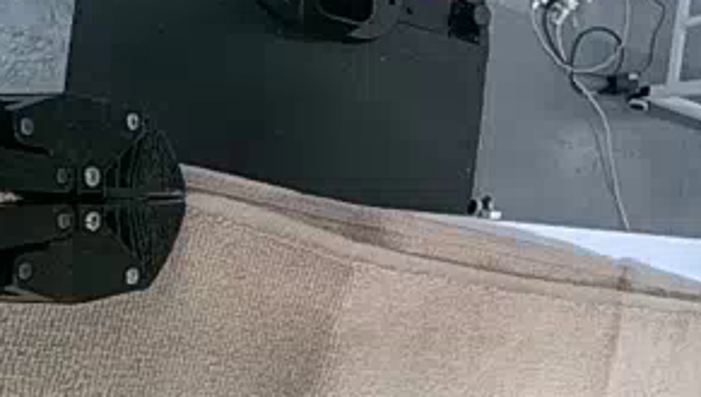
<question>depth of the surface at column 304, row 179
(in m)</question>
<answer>0.722 m</answer>
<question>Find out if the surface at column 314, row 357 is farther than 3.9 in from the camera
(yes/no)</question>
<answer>yes</answer>
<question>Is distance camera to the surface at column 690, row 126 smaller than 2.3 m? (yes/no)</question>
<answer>yes</answer>
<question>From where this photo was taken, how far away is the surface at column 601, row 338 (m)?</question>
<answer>0.320 m</answer>
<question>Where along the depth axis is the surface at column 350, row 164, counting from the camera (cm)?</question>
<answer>74.9 cm</answer>
